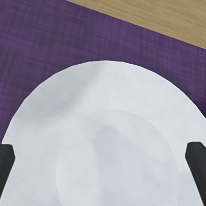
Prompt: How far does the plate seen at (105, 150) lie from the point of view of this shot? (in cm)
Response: 22.3 cm

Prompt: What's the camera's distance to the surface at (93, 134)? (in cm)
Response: 22.4 cm

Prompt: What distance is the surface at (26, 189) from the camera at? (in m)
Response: 0.182 m

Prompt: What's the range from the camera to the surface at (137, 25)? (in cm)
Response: 29.6 cm

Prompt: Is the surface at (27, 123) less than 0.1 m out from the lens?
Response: no

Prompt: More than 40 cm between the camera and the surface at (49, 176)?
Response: no

